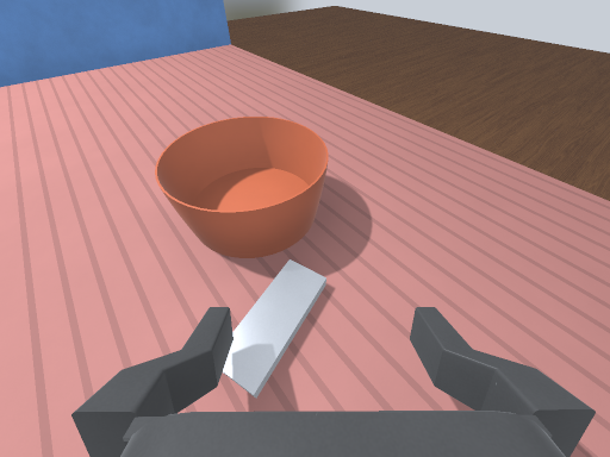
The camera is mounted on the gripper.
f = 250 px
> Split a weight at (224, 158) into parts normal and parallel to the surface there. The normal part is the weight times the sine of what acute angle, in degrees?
8
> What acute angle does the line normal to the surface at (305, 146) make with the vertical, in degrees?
84
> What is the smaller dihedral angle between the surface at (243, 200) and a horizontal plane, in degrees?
0
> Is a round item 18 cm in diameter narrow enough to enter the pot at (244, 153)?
no
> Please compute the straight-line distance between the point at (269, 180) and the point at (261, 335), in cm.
14
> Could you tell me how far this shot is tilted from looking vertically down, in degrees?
42
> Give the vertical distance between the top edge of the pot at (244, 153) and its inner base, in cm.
5
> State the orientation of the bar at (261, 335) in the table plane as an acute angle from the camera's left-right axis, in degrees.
59
